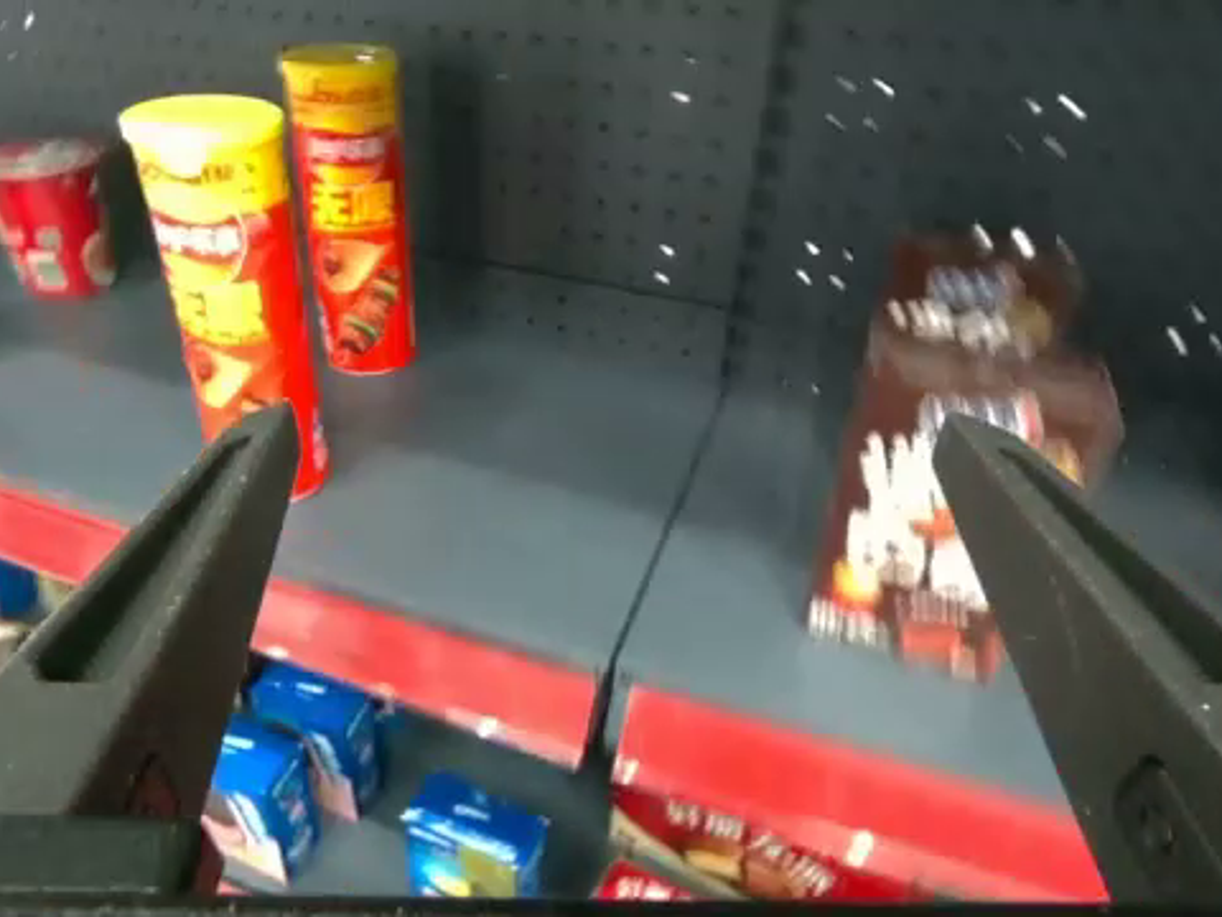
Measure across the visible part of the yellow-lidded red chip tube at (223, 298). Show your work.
True size ~ 6.2 cm
Opposite edges: (173, 305), (301, 288)
Size in the image = sqrt((301 - 173)**2 + (305 - 288)**2) = 129 px
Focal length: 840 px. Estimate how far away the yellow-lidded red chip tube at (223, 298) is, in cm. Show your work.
Distance from the camera = focal length * true size / size in the image = 840 * 6.2 / 129 = 40.4 cm
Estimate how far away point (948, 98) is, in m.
0.498
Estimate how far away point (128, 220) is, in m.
0.745
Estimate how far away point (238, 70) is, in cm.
64.8
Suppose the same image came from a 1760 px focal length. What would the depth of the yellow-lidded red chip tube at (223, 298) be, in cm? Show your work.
Distance from the camera = focal length * true size / size in the image = 1760 * 6.2 / 129 = 84.6 cm
